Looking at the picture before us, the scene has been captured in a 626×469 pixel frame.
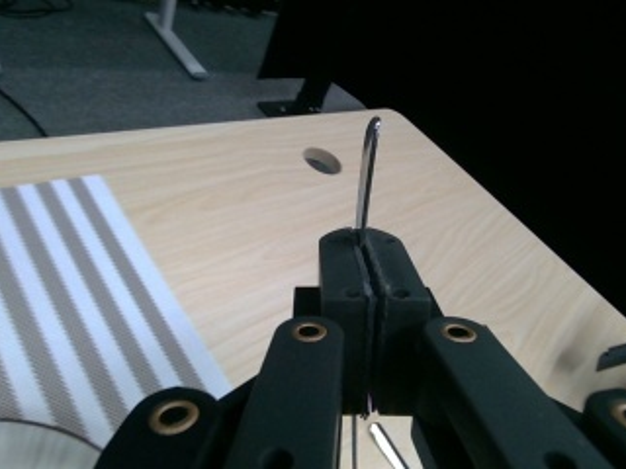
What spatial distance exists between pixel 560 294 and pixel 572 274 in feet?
0.215

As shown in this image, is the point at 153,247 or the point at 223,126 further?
the point at 223,126

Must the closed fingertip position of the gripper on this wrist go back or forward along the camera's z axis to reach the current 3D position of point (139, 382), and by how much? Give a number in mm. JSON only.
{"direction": "forward", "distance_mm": 147}

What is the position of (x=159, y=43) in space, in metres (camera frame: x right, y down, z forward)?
(-0.683, -0.851, 1.895)

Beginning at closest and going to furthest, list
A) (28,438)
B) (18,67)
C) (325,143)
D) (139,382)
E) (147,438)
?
(147,438)
(28,438)
(139,382)
(325,143)
(18,67)

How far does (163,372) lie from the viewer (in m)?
0.269

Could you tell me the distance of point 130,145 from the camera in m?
0.397

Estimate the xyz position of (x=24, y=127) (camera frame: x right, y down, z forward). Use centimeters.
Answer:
(-85.9, -31.8, 126.8)

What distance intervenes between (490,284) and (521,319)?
1.91 inches

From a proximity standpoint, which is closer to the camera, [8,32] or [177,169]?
[177,169]

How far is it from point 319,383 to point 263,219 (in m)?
0.346

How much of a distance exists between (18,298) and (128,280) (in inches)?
2.55

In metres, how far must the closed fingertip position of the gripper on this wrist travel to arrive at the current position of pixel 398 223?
0.377

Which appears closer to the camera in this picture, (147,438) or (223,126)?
(147,438)

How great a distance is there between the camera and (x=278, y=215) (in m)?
0.410

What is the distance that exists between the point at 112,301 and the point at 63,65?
1.596m

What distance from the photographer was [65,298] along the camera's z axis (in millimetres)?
277

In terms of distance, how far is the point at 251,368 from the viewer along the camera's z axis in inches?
11.60

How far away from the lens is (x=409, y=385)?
82mm

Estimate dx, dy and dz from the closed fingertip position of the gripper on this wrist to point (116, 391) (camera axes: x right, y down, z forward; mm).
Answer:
(-127, 85, 138)

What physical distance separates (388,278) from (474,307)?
38.6 centimetres

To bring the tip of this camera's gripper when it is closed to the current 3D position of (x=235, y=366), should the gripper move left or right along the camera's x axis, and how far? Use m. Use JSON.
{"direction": "left", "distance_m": 0.064}

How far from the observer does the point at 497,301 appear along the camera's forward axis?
455mm

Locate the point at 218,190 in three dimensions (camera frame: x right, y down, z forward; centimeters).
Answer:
(-8.9, -4.1, 40.1)

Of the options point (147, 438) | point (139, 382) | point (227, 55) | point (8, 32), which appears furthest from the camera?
point (227, 55)

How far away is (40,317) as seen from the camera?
0.861ft

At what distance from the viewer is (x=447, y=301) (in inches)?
16.61
